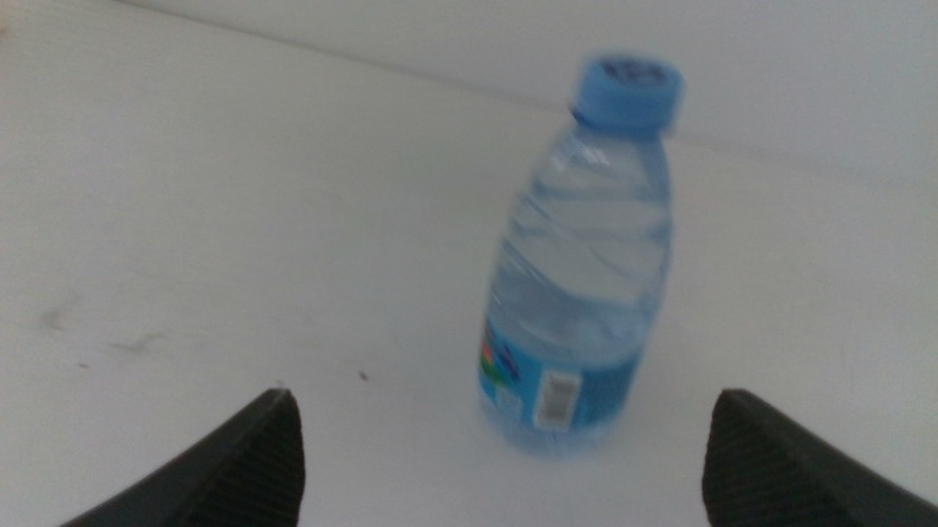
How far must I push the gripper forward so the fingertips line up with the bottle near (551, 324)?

About 11.2 cm.

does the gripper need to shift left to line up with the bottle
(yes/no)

No.

